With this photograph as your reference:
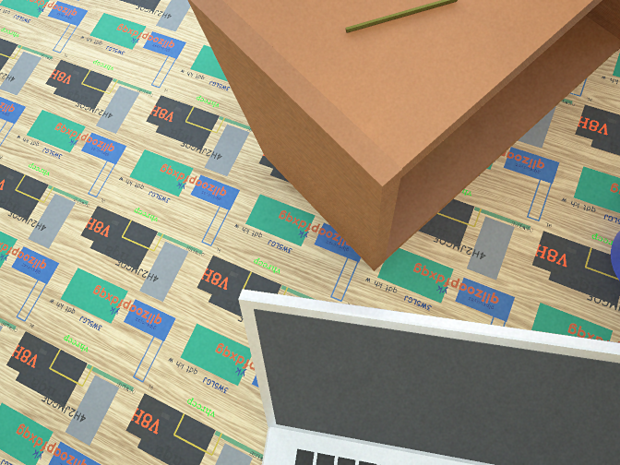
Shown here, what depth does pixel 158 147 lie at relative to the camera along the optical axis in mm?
531

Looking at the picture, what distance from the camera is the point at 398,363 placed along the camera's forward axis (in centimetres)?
29.7

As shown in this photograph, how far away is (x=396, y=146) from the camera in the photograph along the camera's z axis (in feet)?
0.793

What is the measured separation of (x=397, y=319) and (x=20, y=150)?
0.520 meters

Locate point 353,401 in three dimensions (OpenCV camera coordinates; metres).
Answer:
(0.034, 0.132, 0.349)

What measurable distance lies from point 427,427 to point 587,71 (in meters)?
0.406

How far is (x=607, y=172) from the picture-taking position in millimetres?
459

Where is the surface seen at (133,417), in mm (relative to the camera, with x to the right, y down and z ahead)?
(-176, 185, 449)

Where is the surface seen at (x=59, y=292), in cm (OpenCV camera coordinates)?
(-27.5, 6.5, 49.6)

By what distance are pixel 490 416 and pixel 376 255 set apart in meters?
0.152

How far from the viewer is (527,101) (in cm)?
47.6

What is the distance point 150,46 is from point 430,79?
447mm

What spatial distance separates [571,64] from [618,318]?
0.272m

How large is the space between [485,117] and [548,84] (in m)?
0.078

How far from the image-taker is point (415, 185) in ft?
1.525

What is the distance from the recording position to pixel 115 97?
0.558m

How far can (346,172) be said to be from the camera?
10.78 inches

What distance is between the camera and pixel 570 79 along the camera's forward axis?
47.7 cm
